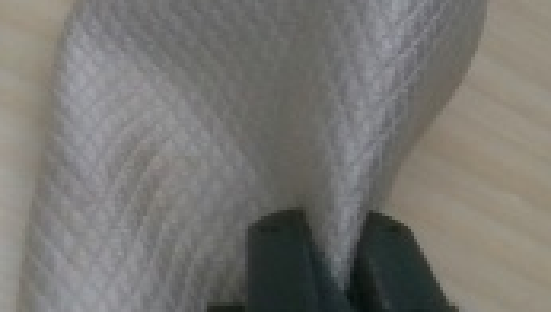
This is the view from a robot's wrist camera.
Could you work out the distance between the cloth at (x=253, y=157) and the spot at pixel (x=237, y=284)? 1.9 centimetres
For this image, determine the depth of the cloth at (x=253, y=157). 10.3 centimetres
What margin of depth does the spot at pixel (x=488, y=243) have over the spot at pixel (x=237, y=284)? 4.7 centimetres
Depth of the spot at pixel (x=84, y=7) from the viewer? 11.3 centimetres
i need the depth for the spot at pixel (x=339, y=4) 9.4 centimetres
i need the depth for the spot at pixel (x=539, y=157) 16.0 centimetres
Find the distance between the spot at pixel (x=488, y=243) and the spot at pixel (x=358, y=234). 6.3 centimetres
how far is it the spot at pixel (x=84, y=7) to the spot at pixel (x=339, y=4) 4.3 centimetres
